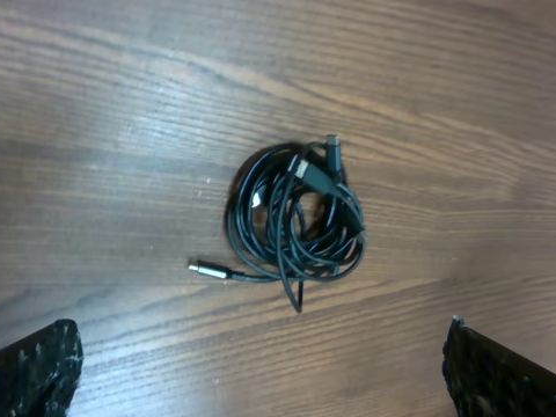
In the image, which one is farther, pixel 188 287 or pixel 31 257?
pixel 188 287

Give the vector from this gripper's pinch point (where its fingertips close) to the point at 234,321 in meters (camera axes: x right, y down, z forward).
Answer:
(-0.031, 0.057, 0.206)

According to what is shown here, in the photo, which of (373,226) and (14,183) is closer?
(14,183)

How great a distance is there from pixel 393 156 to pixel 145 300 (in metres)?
0.24

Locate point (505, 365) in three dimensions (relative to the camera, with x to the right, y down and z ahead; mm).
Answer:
(44, 31, 74)

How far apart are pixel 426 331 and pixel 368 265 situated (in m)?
0.12

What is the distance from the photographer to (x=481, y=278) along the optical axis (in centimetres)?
43.6

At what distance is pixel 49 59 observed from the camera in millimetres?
217

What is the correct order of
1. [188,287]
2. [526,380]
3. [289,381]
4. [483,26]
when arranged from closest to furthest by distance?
1. [526,380]
2. [188,287]
3. [289,381]
4. [483,26]

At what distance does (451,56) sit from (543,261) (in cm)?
30.6

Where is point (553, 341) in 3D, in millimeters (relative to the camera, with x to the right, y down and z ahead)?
(385, 186, 532)

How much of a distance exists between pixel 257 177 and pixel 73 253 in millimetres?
133

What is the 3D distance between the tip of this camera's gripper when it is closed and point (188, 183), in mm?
189

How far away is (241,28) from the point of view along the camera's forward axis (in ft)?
0.87

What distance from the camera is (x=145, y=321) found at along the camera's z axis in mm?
268

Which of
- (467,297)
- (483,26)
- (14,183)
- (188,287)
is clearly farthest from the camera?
(467,297)

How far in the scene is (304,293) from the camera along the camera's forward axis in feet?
1.07

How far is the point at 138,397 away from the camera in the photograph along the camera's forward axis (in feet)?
0.90

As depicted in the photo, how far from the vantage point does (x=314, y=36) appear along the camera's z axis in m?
0.29

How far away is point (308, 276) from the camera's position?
293 millimetres

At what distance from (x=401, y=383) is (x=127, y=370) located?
0.29 m

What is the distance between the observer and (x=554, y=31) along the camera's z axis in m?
0.42

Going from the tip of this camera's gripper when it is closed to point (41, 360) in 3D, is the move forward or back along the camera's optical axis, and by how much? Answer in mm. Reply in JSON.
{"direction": "back", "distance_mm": 18}

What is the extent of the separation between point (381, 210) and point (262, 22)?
191mm

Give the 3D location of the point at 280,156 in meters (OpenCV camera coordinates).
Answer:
(0.002, -0.039, 0.284)

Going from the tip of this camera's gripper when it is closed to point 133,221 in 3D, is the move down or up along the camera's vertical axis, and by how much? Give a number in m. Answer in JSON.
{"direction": "up", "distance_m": 0.025}

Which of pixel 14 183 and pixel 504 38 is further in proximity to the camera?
pixel 504 38
